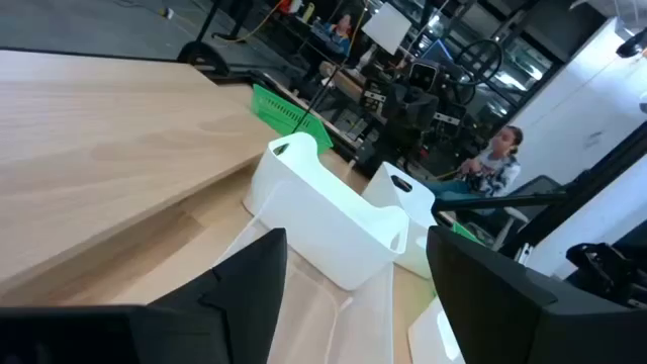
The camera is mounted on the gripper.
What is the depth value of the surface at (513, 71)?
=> 4.43 m
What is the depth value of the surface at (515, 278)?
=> 0.07 m
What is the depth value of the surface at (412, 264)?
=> 0.54 m
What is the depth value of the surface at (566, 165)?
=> 4.24 m
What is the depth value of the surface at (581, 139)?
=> 4.14 m
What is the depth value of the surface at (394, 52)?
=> 2.17 m
